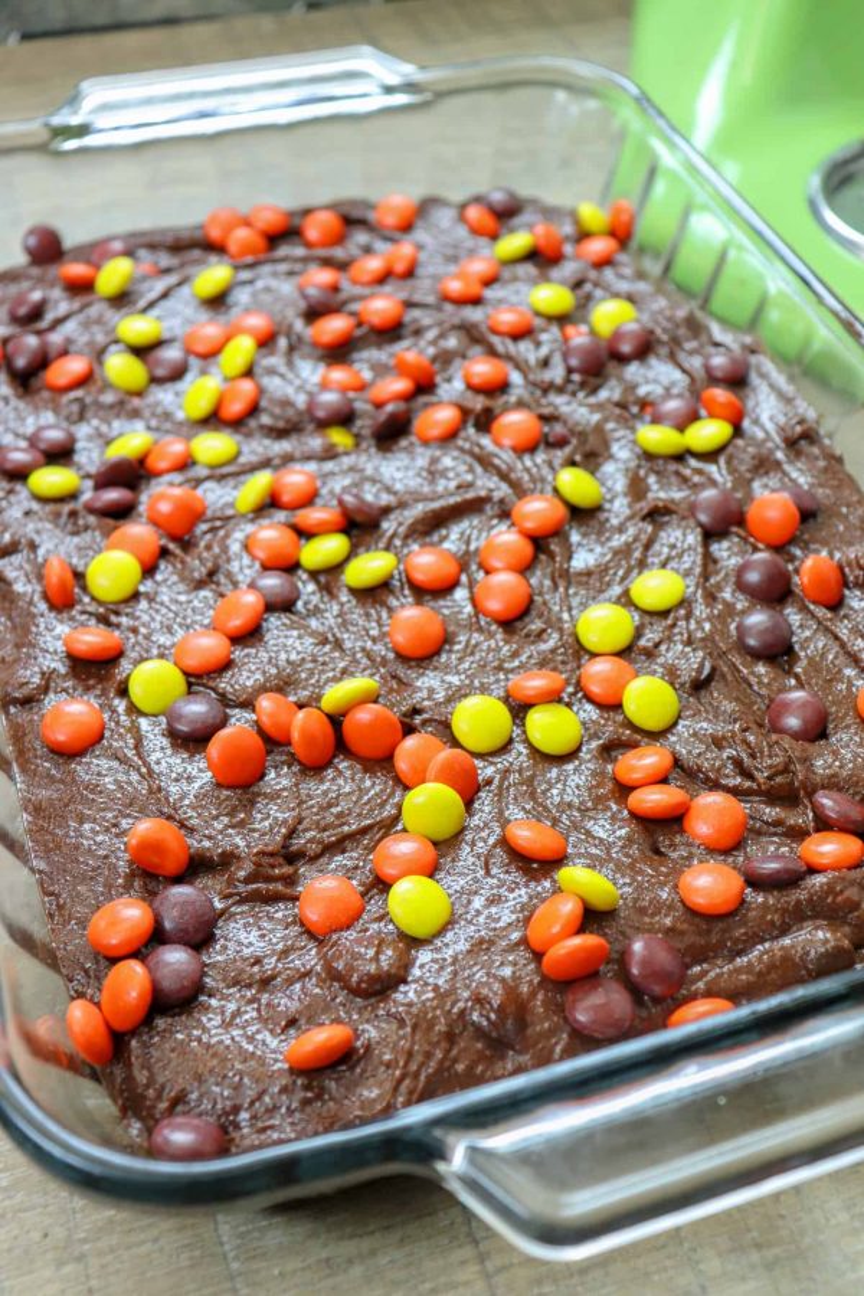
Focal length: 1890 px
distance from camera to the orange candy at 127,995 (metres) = 0.39
